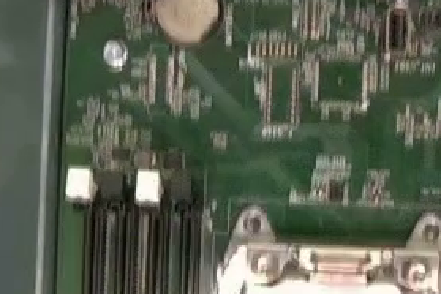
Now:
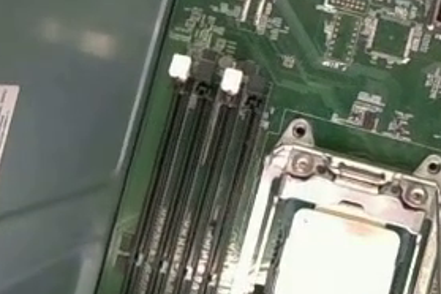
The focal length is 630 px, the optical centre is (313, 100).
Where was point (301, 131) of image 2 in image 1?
[255, 223]
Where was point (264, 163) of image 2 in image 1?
[218, 274]
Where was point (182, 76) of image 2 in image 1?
[85, 195]
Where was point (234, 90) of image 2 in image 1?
[154, 199]
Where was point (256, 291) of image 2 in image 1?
out of view
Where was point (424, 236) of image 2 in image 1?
out of view
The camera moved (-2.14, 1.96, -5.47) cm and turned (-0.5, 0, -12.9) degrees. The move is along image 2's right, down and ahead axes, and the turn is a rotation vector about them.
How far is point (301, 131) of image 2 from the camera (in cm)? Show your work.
Match in image 1: (255, 223)
Lens distortion: small
Corrected for the turn = (255, 223) rotated by (0.5, 0, 12.9) degrees = (230, 201)
Parallax in x = 230 − 301 = -71 px
Pixels from centre = 230 − 313 = -83 px
Depth = (focal length × move right − pixels from centre × move ahead) / parallax = (630 × (-2.14) − (-83) × (-5.47)) / (-71) = (-1348.2 − 454.01) / (-71) = -1802.21 / (-71) = 25.4 cm
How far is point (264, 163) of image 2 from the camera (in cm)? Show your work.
Match in image 1: (218, 274)
Lens distortion: small
Corrected for the turn = (218, 274) rotated by (0.5, 0, 12.9) degrees = (182, 243)
Parallax in x = 182 − 264 = -82 px
Pixels from centre = 182 − 313 = -131 px
Depth = (focal length × move right − pixels from centre × move ahead) / parallax = (630 × (-2.14) − (-131) × (-5.47)) / (-82) = (-1348.2 − 716.57) / (-82) = -2064.77 / (-82) = 25.2 cm
